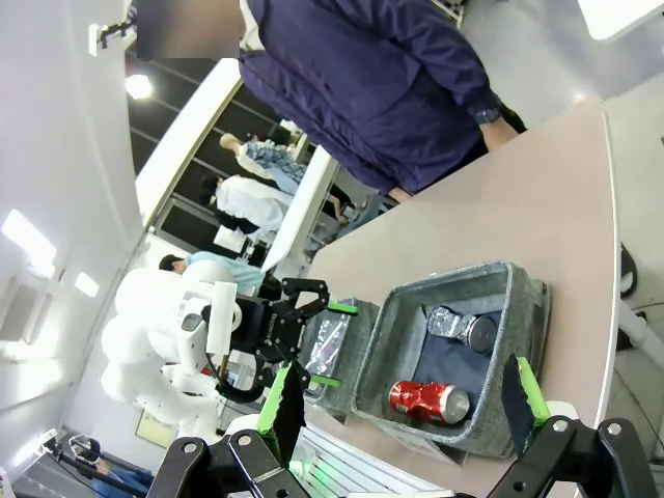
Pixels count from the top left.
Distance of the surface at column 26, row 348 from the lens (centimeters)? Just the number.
266.0
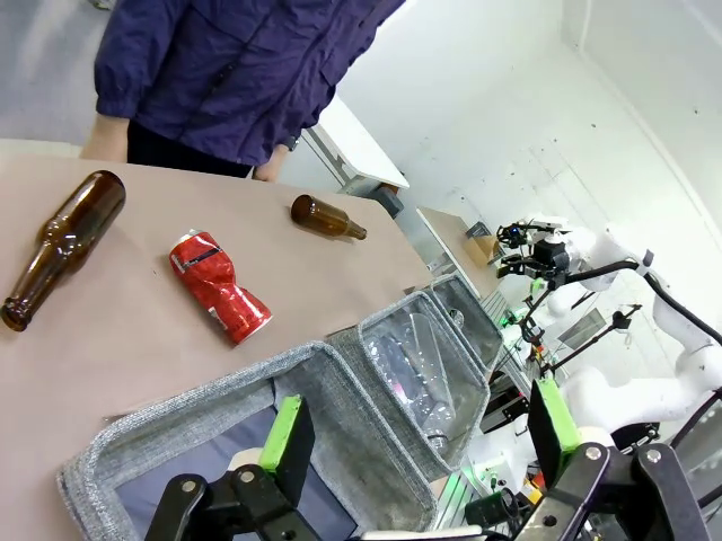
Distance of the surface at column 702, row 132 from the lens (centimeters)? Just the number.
216.3
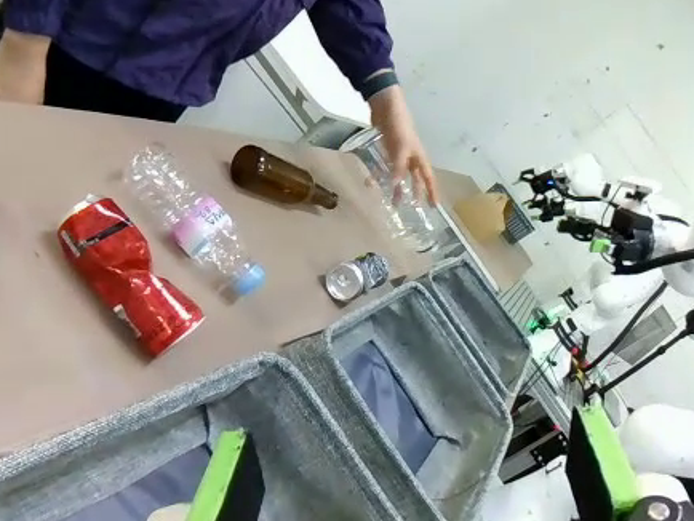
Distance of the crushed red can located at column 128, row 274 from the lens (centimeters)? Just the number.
40.1
